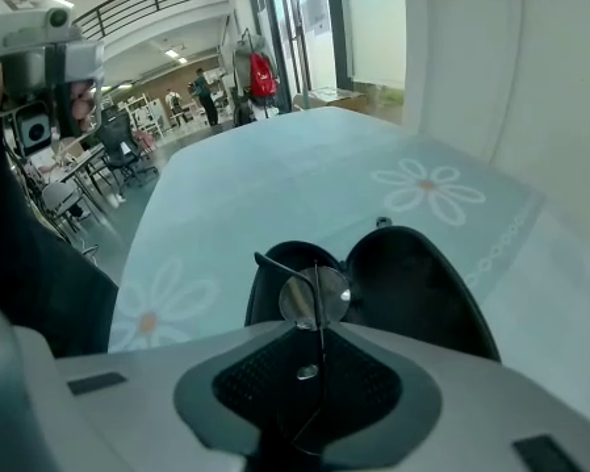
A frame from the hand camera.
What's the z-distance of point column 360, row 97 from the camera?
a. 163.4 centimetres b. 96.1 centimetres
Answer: b.
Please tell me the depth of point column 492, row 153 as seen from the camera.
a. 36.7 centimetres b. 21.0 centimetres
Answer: a.
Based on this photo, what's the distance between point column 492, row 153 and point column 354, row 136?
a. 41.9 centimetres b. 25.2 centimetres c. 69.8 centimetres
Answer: a.
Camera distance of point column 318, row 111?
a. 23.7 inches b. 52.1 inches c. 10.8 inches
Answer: a.
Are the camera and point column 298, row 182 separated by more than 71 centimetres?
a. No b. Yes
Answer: a.
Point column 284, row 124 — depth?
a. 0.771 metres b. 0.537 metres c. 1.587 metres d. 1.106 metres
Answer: b.
